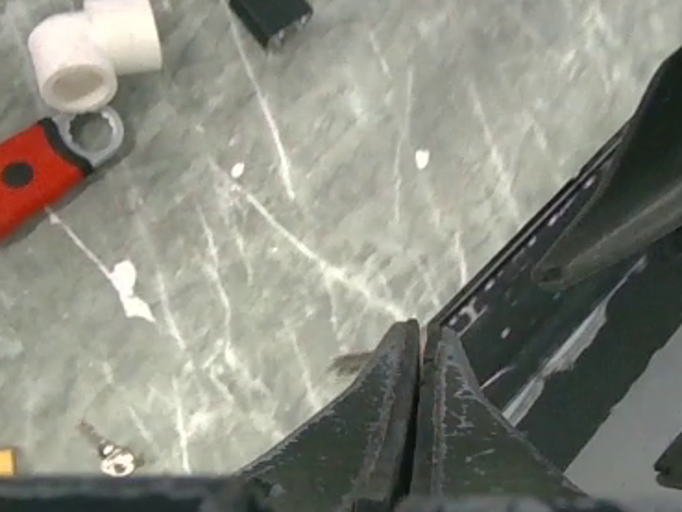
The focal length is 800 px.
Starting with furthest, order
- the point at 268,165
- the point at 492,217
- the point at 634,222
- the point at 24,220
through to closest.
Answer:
the point at 492,217 → the point at 268,165 → the point at 24,220 → the point at 634,222

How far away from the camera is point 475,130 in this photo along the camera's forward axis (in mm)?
480

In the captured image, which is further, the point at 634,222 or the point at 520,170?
the point at 520,170

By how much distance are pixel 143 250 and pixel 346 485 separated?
35.7cm

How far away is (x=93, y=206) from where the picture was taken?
0.418 m

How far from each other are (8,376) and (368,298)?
181mm

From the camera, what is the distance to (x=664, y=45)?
528mm

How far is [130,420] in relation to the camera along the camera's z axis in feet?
1.348

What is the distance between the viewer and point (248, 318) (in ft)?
1.416

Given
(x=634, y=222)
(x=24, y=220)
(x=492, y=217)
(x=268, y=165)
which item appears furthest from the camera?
(x=492, y=217)

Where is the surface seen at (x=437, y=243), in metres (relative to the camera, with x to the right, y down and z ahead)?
(0.058, -0.008, 0.465)

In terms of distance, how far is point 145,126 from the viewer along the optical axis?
1.407 feet

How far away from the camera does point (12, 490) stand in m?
0.037

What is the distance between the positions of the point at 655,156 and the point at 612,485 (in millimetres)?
350

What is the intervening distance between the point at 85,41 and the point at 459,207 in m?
0.217

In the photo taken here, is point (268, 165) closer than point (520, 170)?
Yes

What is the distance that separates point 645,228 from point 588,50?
0.387 metres

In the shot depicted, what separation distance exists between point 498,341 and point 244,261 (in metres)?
0.154

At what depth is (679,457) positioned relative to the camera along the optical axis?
179mm

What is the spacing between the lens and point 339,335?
443 millimetres

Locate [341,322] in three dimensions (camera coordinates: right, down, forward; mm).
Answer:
(2, 36, 445)

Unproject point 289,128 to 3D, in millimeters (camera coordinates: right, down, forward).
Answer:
(-27, -70, 449)

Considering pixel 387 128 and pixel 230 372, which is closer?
pixel 230 372
